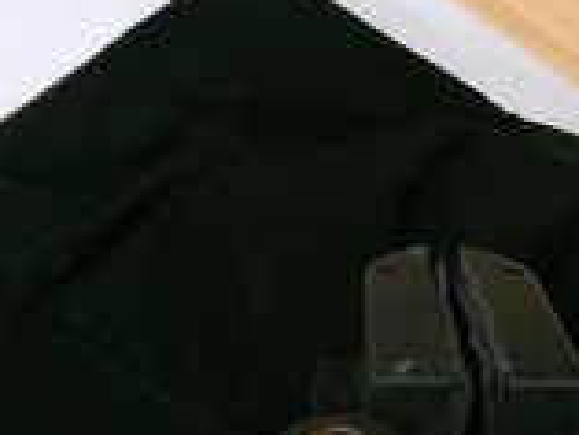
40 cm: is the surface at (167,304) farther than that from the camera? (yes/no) No
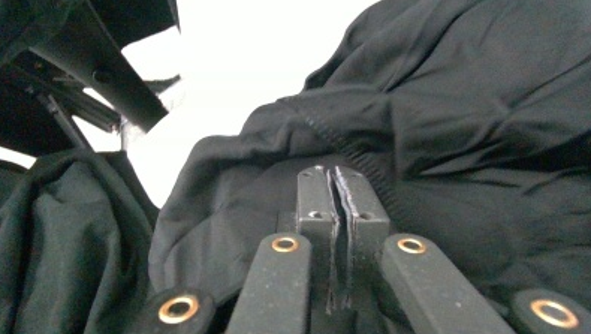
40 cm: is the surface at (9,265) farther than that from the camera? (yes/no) No
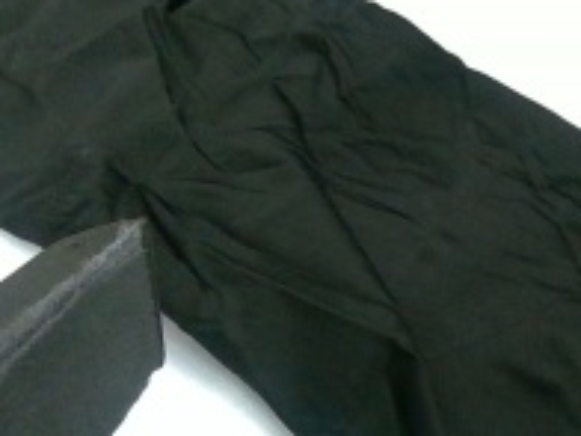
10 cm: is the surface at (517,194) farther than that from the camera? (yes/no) Yes
